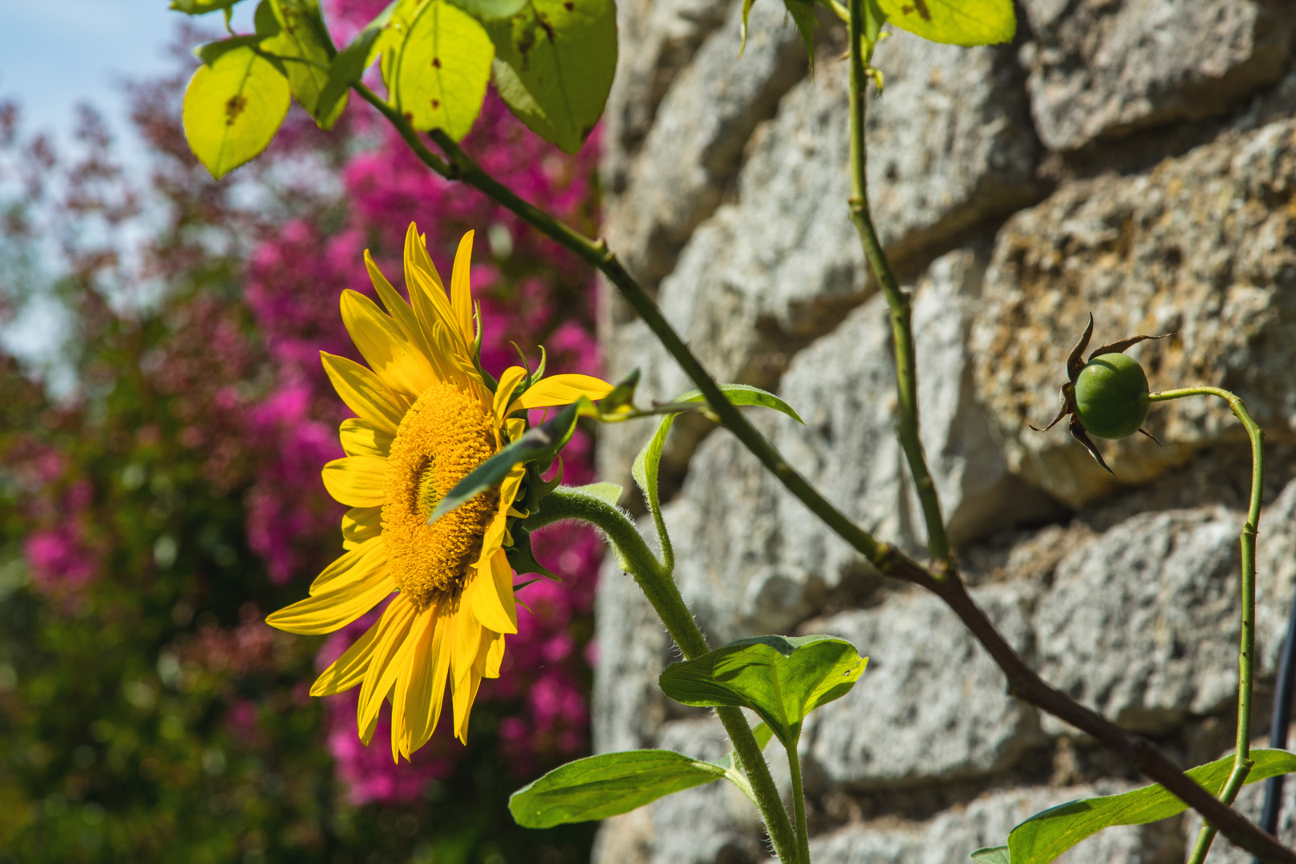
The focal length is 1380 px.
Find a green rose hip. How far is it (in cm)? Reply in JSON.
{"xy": [1103, 393], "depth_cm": 31.1}
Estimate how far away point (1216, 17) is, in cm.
52.9
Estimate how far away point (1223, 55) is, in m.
0.526
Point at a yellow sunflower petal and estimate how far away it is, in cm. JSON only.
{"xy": [422, 686], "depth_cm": 35.9}
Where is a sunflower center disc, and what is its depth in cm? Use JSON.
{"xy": [424, 482], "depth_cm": 35.6}
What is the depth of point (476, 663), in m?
0.337
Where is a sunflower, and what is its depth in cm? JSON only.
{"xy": [403, 493], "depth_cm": 36.0}
